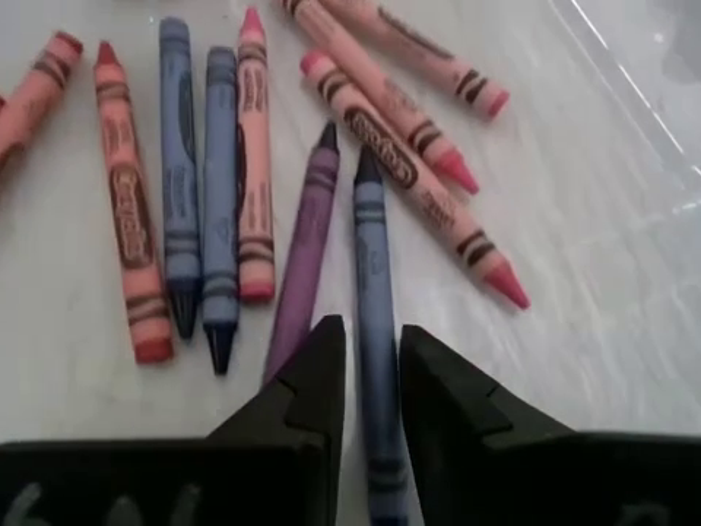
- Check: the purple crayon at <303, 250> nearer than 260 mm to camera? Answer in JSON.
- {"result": true}
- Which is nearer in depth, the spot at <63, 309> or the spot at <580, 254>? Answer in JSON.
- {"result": "spot at <63, 309>"}
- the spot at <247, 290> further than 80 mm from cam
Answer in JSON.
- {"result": true}
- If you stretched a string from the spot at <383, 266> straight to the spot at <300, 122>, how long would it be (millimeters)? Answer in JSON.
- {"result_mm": 50}
